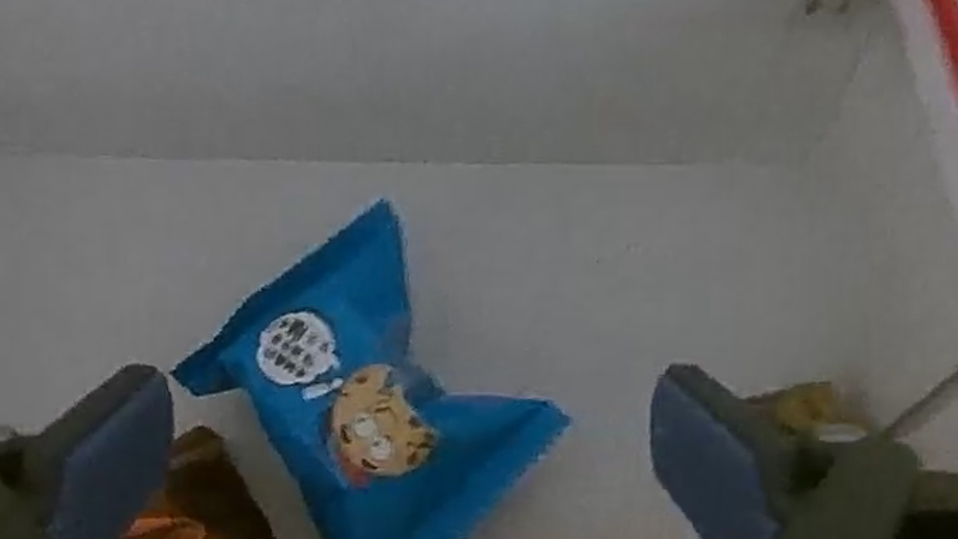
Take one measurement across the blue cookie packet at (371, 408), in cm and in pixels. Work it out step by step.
True size ~ 7.5 cm
Edge pixels: (268, 284), (470, 528)
Size in the image = sqrt((470 - 268)**2 + (528 - 284)**2) = 317 px
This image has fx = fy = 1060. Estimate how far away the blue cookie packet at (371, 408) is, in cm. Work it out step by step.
Distance = focal length * true size / size in the image = 1060 * 7.5 / 317 = 25.1 cm
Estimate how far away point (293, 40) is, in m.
0.270
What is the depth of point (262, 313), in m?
0.248
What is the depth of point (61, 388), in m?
0.269
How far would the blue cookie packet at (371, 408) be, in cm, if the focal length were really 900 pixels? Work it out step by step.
Distance = focal length * true size / size in the image = 900 * 7.5 / 317 = 21.3 cm
